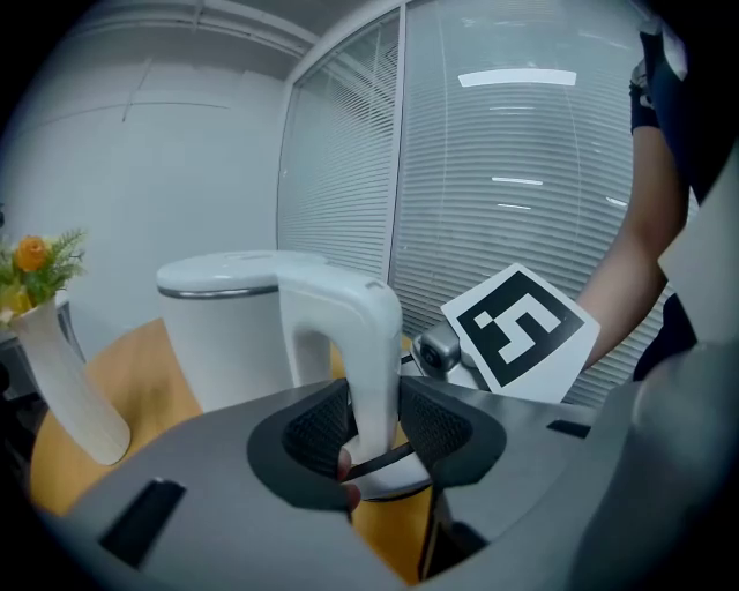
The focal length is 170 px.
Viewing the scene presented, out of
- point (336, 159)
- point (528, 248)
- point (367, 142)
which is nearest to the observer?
point (528, 248)

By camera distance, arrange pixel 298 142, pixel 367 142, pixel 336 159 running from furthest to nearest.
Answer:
pixel 298 142 > pixel 336 159 > pixel 367 142

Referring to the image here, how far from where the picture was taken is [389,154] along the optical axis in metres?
0.510

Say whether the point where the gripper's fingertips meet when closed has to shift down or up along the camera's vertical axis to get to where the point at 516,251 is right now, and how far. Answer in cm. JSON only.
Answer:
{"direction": "up", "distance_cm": 16.3}

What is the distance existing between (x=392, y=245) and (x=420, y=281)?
0.157 metres

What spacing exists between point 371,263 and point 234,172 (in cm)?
125.6

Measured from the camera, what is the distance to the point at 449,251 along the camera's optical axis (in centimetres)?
47.2

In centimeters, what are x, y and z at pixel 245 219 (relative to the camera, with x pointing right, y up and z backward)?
(-90.6, 54.8, -105.2)

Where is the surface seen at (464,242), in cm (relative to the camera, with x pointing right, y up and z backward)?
(26.3, 14.5, -43.9)

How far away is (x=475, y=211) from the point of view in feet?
1.313

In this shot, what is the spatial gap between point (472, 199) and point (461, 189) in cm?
4.3

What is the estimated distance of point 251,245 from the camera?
3.690ft

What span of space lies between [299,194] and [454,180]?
868 mm

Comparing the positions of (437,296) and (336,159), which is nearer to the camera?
(437,296)

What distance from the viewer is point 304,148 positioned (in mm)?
816

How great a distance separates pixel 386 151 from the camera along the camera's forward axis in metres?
0.515

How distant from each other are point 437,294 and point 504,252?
228 millimetres

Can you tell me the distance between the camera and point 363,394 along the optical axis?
0.086 meters

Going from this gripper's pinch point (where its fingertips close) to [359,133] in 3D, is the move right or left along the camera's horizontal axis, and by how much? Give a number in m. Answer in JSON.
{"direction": "left", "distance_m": 0.050}

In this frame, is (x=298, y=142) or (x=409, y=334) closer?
(x=409, y=334)

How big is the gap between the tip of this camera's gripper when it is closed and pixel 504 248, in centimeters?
45.8

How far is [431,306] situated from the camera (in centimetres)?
54.4

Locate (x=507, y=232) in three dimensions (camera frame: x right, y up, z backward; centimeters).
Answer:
(34.6, 15.8, -35.9)

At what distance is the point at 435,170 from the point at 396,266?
334mm

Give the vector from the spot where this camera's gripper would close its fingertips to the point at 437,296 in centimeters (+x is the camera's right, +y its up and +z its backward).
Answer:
(20.2, 5.0, -41.6)

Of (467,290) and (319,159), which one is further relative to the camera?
(319,159)

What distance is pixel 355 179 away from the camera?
63.2cm
